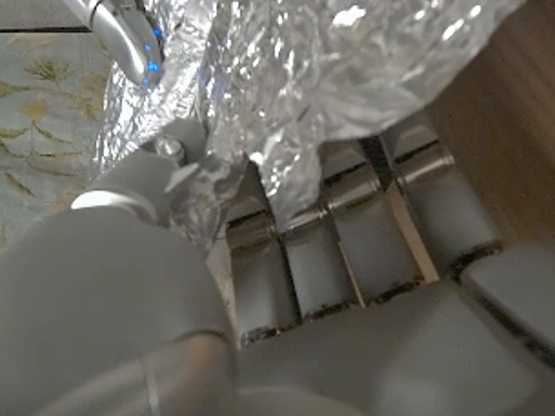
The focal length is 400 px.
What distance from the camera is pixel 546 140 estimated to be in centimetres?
16.3

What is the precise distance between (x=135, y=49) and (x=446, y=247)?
0.132m

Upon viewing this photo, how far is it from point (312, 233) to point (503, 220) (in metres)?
0.119

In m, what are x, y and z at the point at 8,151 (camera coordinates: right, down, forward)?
(-0.394, -0.076, 0.598)

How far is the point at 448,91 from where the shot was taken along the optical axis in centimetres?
20.6

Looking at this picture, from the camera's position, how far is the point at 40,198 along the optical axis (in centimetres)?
56.3

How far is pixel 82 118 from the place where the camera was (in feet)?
2.166

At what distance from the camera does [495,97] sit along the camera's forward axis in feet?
0.595

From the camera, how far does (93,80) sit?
0.710 meters

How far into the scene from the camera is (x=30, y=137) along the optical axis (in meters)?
0.618

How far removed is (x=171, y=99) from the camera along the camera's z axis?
158 millimetres

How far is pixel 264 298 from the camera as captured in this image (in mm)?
104

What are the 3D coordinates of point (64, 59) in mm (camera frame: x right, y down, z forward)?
(-377, -244, 724)

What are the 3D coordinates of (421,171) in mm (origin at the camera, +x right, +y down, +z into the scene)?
(38, -9, 108)

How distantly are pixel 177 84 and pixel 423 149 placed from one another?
0.095m
